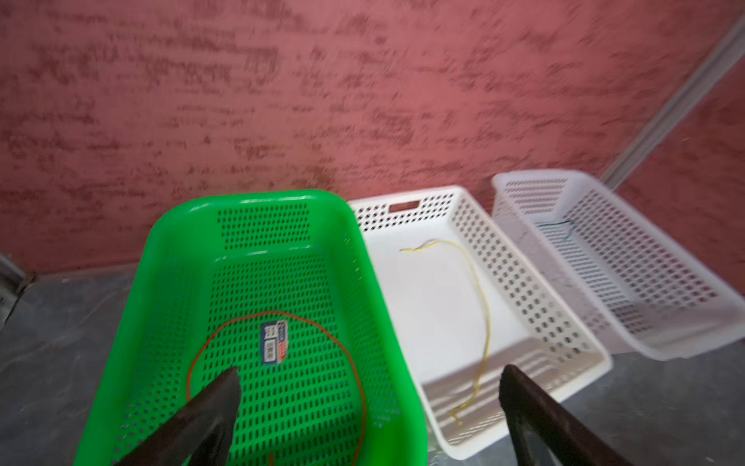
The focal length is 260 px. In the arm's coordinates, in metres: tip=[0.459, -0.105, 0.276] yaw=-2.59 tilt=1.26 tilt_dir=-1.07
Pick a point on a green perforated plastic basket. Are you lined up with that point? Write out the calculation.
Green perforated plastic basket: pixel (258, 198)
Going straight down, the gripper lands: below the picture
Gap right in the picture ≈ -0.144 m
Gap up in the picture ≈ 0.283 m
Picture right, in the arm's axes = (cos(yaw), sin(yaw)) = (cos(-2.59), sin(-2.59)) = (-0.852, -0.524)
Picture up, in the arm's axes = (-sin(yaw), cos(yaw)) = (0.524, -0.852)
Move = gap right · picture right + gap up · picture up = -0.144 · (-0.852, -0.524) + 0.283 · (0.524, -0.852) = (0.271, -0.166) m
New position = tip + move = (0.459, -0.105) + (0.271, -0.166) = (0.730, -0.271) m
Distance to move = √(0.271² + (-0.166)²) = 0.318 m
Lined up (within 0.02 m)? 0.318 ≥ 0.02, so no
